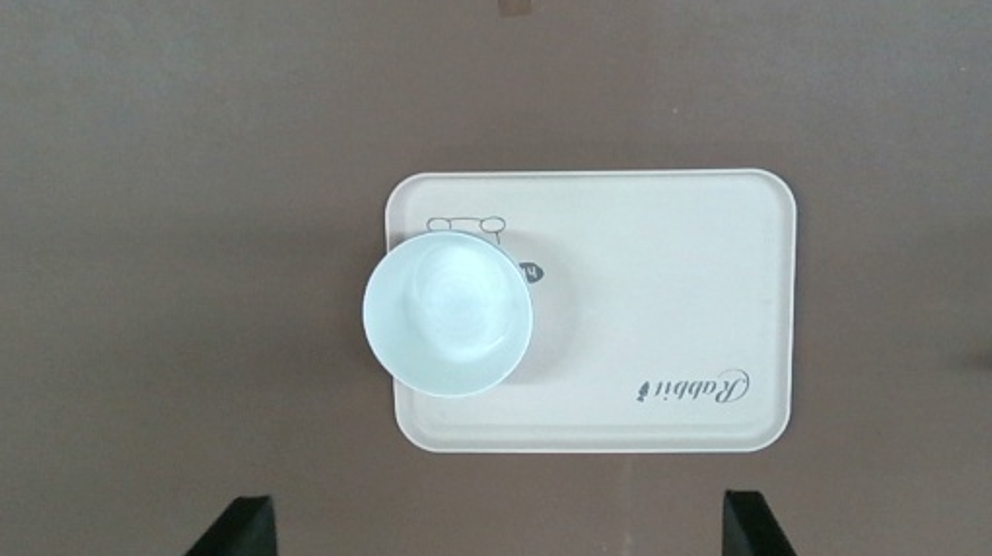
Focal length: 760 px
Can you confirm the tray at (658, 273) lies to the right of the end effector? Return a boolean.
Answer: True
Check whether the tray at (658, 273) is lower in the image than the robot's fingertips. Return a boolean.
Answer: False
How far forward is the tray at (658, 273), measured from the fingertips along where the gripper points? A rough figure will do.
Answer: Around 16 in
